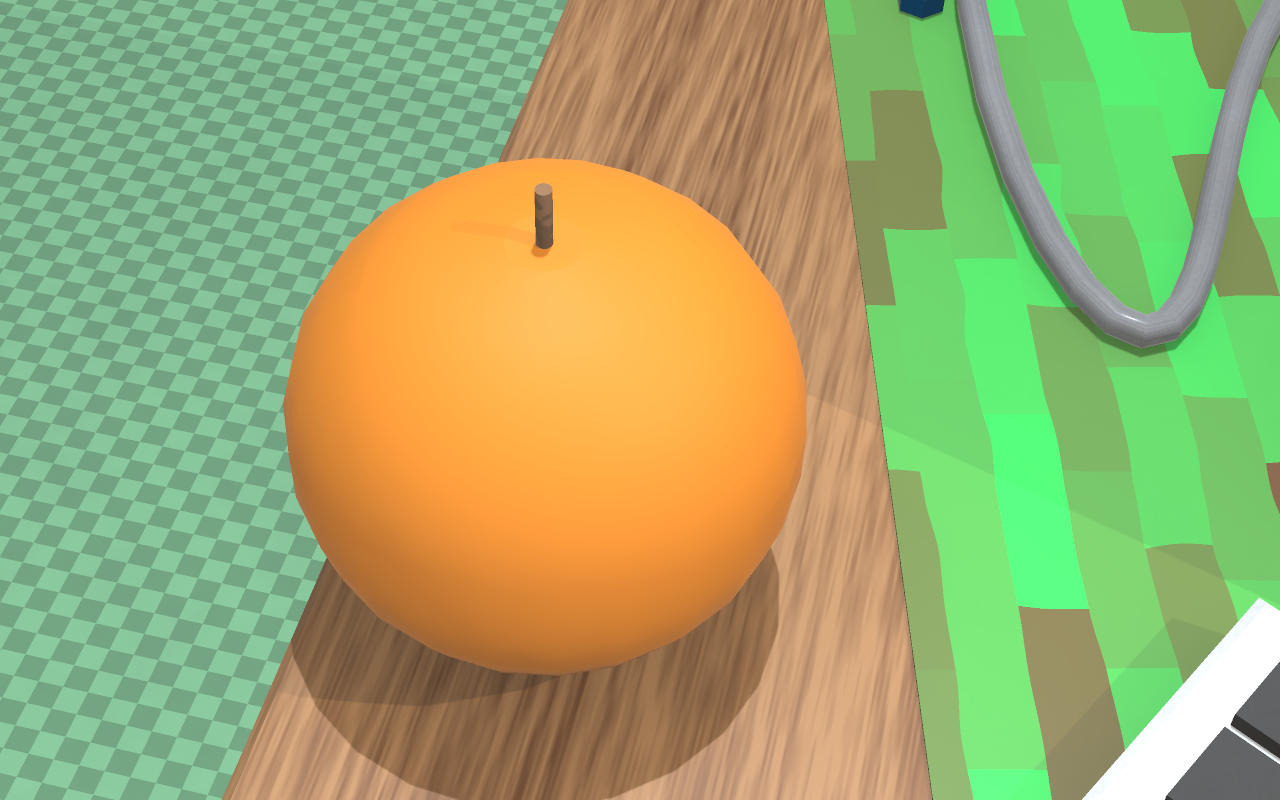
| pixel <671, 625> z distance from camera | 0.285 m. |
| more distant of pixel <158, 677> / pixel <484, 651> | Pixel <158, 677>. |
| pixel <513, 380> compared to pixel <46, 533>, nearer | Pixel <513, 380>. |
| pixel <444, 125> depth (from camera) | 1.677 m. |
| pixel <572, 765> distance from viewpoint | 0.304 m. |
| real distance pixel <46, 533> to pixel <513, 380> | 1.187 m. |
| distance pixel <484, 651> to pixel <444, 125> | 1.428 m. |
